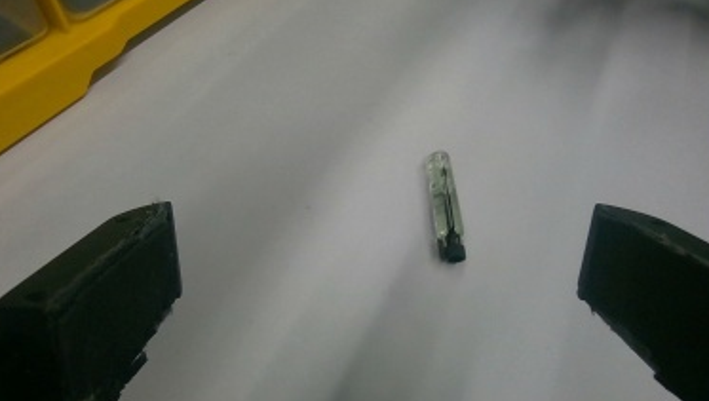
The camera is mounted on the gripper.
[request] camera to the spot at [200, 337] distance pls
A) 14.3 centimeters
B) 44.4 centimeters
C) 78.3 centimeters
D) 25.2 centimeters
[reply] A)
[request] At what distance from the camera does the spot at [590, 396] appear?
A) 24.6 centimeters
B) 15.1 centimeters
[reply] B)
[request] From the camera, how far is the spot at [364, 358]?
A) 22.3 centimeters
B) 14.7 centimeters
[reply] B)
[request] Let me know the depth of the spot at [346, 84].
A) 22.1 centimeters
B) 31.0 centimeters
C) 15.8 centimeters
[reply] A)
[request] Determine whether the spot at [597, 27] is located at a distance greater than 60 centimeters from the camera.
A) Yes
B) No
[reply] B)
[request] How far into the scene is the spot at [8, 116], counting from the camera?
A) 9.9 centimeters
B) 16.2 centimeters
[reply] B)
